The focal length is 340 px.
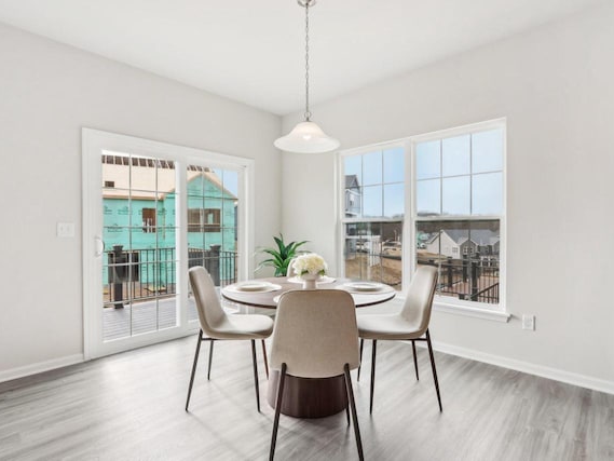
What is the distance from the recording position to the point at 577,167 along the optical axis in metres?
2.47

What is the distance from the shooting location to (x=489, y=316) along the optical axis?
113 inches

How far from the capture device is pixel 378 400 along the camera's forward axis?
227 cm

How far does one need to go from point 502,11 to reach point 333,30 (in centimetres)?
122

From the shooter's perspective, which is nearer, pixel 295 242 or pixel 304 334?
pixel 304 334

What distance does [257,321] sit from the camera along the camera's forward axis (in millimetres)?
2443

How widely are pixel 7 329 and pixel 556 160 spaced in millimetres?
4380

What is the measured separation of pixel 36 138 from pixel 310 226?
9.29ft

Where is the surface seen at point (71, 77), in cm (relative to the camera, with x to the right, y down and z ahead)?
(-200, -130, 287)

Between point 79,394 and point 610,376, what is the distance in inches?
146

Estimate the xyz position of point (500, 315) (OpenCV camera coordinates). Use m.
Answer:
(1.61, 0.71, 2.82)

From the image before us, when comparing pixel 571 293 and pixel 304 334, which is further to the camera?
pixel 571 293

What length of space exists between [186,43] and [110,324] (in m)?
2.63

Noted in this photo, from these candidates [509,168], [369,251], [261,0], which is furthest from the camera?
[369,251]

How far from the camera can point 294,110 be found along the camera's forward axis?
4453 mm

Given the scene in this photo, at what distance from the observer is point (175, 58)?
10.2 feet

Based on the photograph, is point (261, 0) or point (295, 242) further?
point (295, 242)

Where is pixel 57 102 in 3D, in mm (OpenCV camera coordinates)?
(-2065, -1063, 2796)

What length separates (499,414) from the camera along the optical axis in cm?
210

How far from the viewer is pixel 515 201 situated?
9.06 feet

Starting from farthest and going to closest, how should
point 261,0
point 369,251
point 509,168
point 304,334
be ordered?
point 369,251 > point 509,168 > point 261,0 > point 304,334

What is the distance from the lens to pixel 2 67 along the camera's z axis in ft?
8.36

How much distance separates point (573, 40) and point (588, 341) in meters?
2.20
